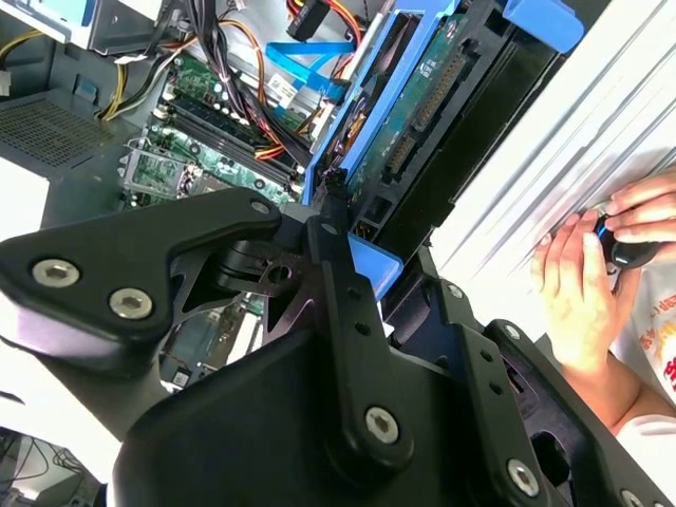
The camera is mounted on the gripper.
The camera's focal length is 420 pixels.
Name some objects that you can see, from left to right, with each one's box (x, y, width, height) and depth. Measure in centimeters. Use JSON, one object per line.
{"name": "green circuit board", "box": [120, 190, 49, 20], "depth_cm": 46.4}
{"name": "green circuit board", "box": [136, 125, 158, 79], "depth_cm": 43.1}
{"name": "green circuit board", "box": [174, 55, 130, 75], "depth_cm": 40.0}
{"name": "black cable bundle", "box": [186, 0, 62, 117], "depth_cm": 28.7}
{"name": "black cable bundle", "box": [243, 89, 69, 78], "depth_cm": 35.6}
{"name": "blue flat cable", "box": [266, 42, 88, 59], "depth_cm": 24.7}

